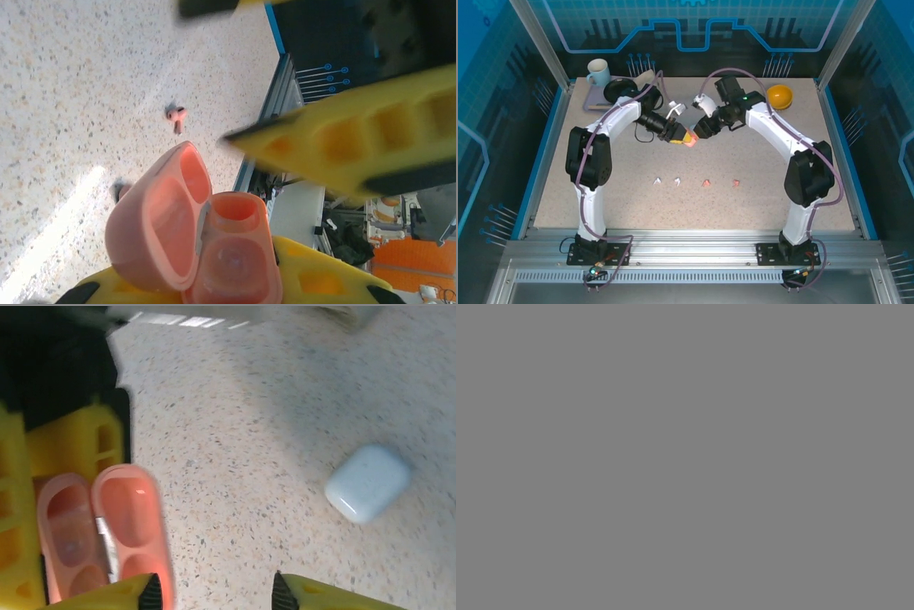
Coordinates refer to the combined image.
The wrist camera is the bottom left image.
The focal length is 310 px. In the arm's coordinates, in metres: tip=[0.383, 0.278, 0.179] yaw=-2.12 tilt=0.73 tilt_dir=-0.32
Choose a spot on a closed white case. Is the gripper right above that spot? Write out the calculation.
Closed white case: pixel (367, 482)
Spot straight below the gripper: (258, 565)
Offset right in the picture ≈ 0.085 m
Offset up in the picture ≈ 0.060 m
Picture right, in the arm's axes = (cos(yaw), sin(yaw)) = (cos(-2.12), sin(-2.12)) = (-0.522, -0.853)
Picture up, in the arm's axes = (-sin(yaw), cos(yaw)) = (0.853, -0.522)
Move = offset right × picture right + offset up × picture up = 0.085 × (-0.522, -0.853) + 0.060 × (0.853, -0.522) = (0.007, -0.104) m
Target = tip + move = (0.383, 0.278) + (0.007, -0.104) = (0.390, 0.174) m
Distance to move = √(0.007² + (-0.104)²) = 0.104 m
Lined up (within 0.02 m)? 0.104 ≥ 0.02, so no
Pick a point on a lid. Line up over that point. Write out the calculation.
Lid: pixel (127, 519)
Spot straight below the gripper: (258, 565)
Offset right in the picture ≈ -0.031 m
Offset up in the picture ≈ 0.022 m
Picture right, in the arm's axes = (cos(yaw), sin(yaw)) = (cos(-2.12), sin(-2.12)) = (-0.522, -0.853)
Picture up, in the arm's axes = (-sin(yaw), cos(yaw)) = (0.853, -0.522)
Move = offset right × picture right + offset up × picture up = -0.031 × (-0.522, -0.853) + 0.022 × (0.853, -0.522) = (0.035, 0.015) m
Target = tip + move = (0.383, 0.278) + (0.035, 0.015) = (0.418, 0.293) m
Distance to move = √(0.035² + 0.015²) = 0.038 m
Lined up before moving (within 0.02 m)? 0.038 ≥ 0.02, so no
